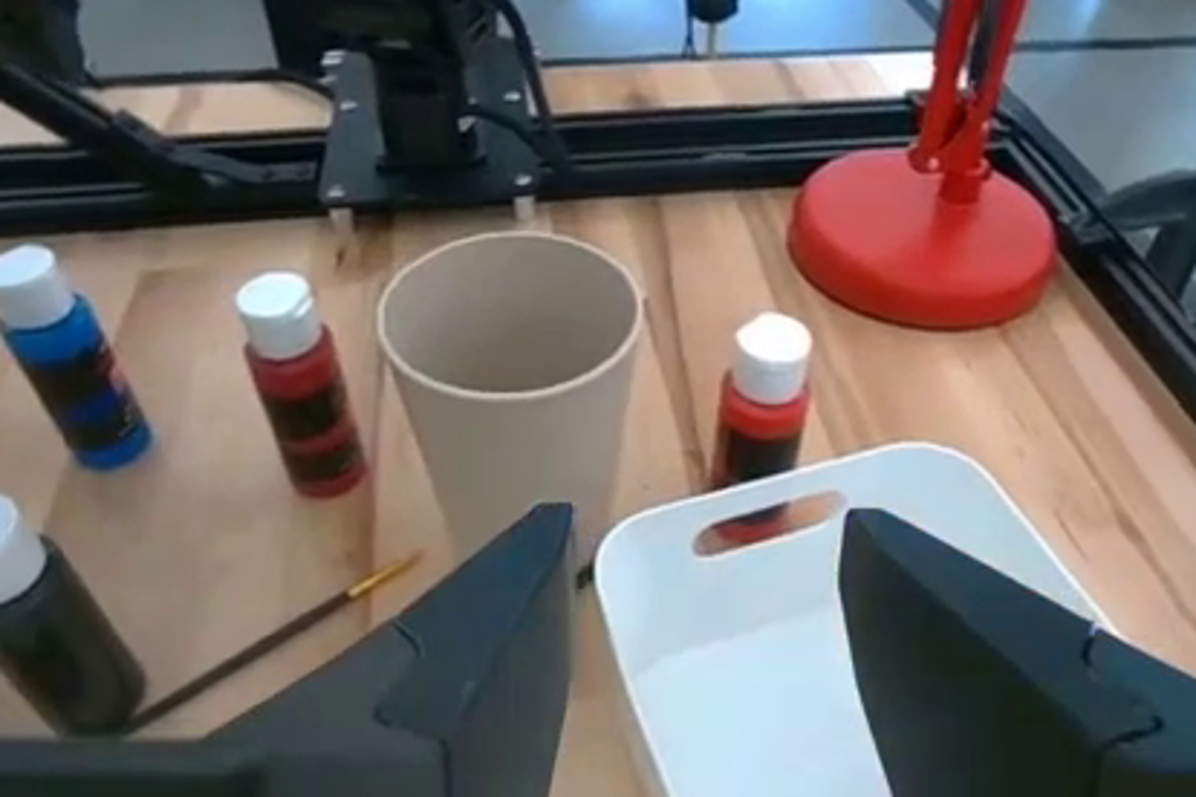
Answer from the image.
Question: Give me the width of the blue bottle near <56, 342>, please. In cm, please.
Answer: About 3.3 cm.

Question: How long do you think the blue bottle near <56, 342> is? In cm, please.
Answer: My estimate is 10.1 cm.

Question: I'd like to know which is nearer the camera: the beige cup or the black bottle near <18, 599>.
Answer: The black bottle, by the look of it.

